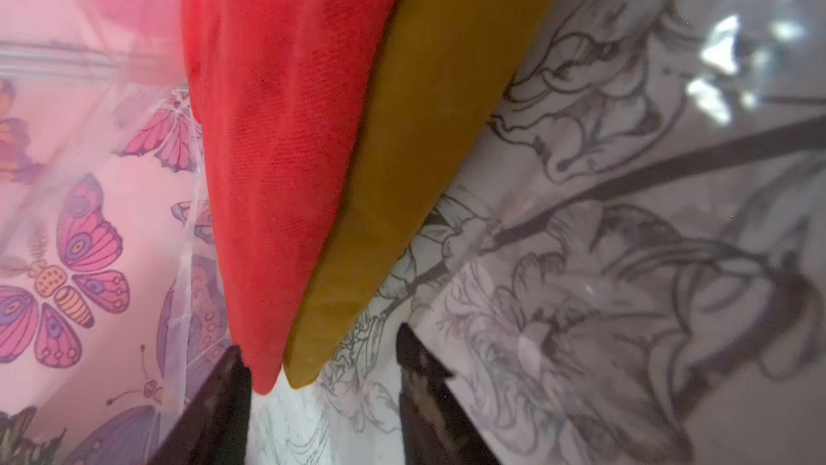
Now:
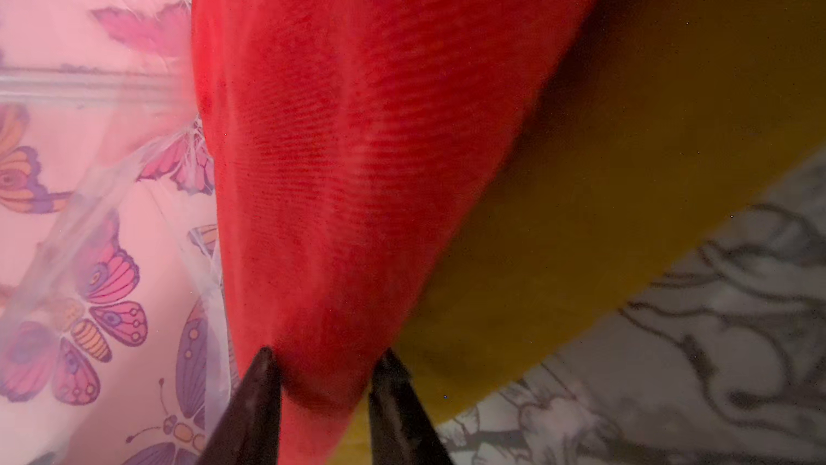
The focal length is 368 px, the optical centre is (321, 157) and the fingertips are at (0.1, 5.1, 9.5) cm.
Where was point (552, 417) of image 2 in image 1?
[462, 238]
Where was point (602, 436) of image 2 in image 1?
[492, 234]
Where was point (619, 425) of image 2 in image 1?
[502, 221]
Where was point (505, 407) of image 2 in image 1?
[431, 246]
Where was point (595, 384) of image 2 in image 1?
[487, 198]
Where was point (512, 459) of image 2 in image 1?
[437, 286]
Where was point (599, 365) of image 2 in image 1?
[486, 178]
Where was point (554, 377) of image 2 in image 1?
[461, 205]
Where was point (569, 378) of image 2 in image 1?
[471, 201]
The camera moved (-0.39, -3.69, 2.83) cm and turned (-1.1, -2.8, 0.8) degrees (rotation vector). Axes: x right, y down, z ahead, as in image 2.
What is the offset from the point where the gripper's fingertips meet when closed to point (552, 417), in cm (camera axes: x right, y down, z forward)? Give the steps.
In image 1: (462, 238)
Lens distortion: small
Without the rotation = (462, 238) rotated by (1.1, 2.8, -0.8) degrees = (484, 230)
Parallax in y = 230 − 417 = -187 px
Pixels from centre = 230 − 157 = 73 px
Depth = (focal length × move down − pixels from centre × move ahead) / parallax = (368 × (-3.69) − 73 × 2.83) / (-187) = (-1357.92 − 206.59) / (-187) = -1564.51 / (-187) = 8.4 cm
Right of the camera ≈ 5.3 cm
Down from the camera ≈ 5.5 cm
From the fingertips = (right, down, depth) − fingertips = (5.3, 5.5, 8.4) − (0.1, 5.1, 9.5) = (5.2, 0.4, -1.1) cm
Is that point where the fingertips would close? no
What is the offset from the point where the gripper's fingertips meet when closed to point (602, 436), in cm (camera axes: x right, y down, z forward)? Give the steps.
In image 1: (492, 234)
Lens distortion: small
Without the rotation = (492, 234) rotated by (1.1, 2.8, -0.8) degrees = (515, 226)
Parallax in y = 226 − 436 = -210 px
Pixels from centre = 226 − 157 = 69 px
Depth = (focal length × move down − pixels from centre × move ahead) / parallax = (368 × (-3.69) − 69 × 2.83) / (-210) = (-1357.92 − 195.27) / (-210) = -1553.19 / (-210) = 7.4 cm
Right of the camera ≈ 5.7 cm
Down from the camera ≈ 5.3 cm
From the fingertips = (right, down, depth) − fingertips = (5.7, 5.3, 7.4) − (0.1, 5.1, 9.5) = (5.6, 0.2, -2.1) cm
Is that point where the fingertips would close? no
